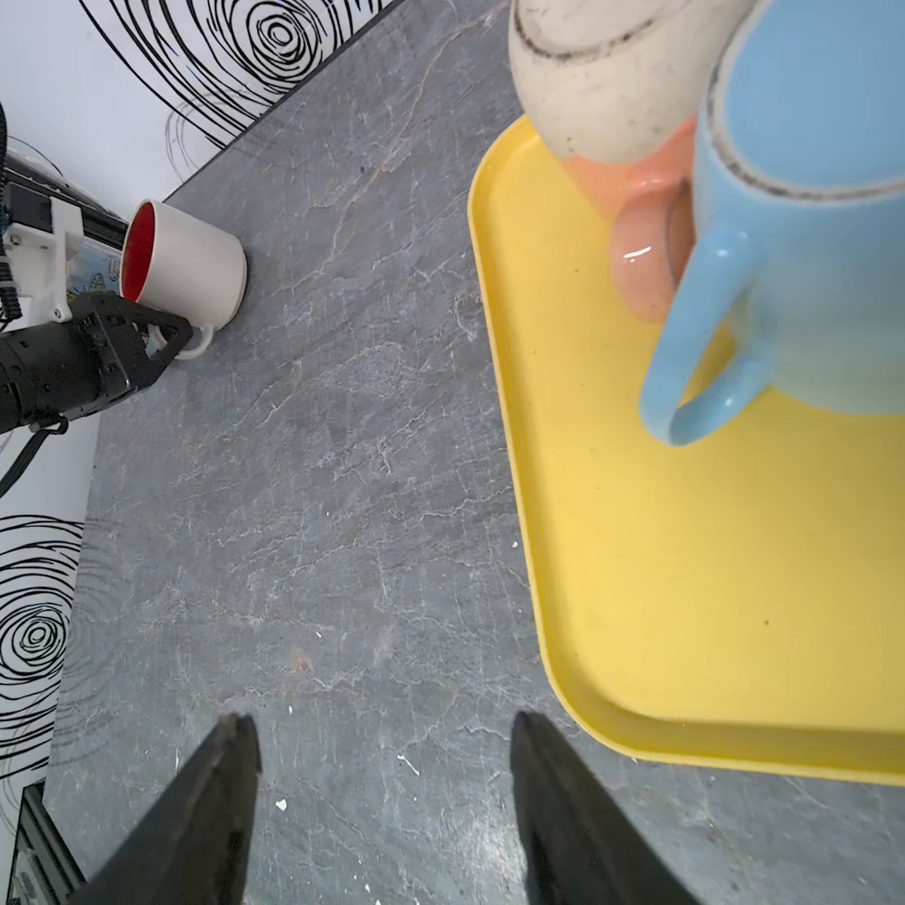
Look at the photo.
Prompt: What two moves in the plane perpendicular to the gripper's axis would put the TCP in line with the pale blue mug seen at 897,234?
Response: right: 9.2 cm / up: 7.9 cm

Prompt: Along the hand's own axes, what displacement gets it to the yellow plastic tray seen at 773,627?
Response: right: 13.1 cm / down: 3.6 cm / forward: 6.1 cm

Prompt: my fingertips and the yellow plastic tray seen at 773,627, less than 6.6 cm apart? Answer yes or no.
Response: no

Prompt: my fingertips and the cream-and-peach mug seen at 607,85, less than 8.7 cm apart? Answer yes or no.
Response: no

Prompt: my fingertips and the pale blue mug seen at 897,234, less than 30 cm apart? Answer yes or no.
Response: yes

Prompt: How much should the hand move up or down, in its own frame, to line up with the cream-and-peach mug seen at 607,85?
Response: up: 10.9 cm

